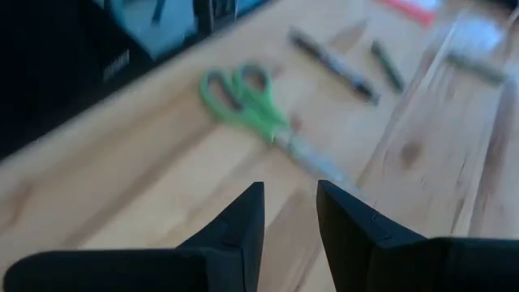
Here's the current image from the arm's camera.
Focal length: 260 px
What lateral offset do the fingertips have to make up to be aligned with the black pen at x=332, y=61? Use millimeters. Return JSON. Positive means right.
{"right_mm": 72}

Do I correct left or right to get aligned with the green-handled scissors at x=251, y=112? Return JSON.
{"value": "left"}

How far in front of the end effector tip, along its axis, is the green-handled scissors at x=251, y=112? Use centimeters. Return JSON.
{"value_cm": 14.7}

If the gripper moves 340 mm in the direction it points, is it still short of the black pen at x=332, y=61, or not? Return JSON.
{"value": false}

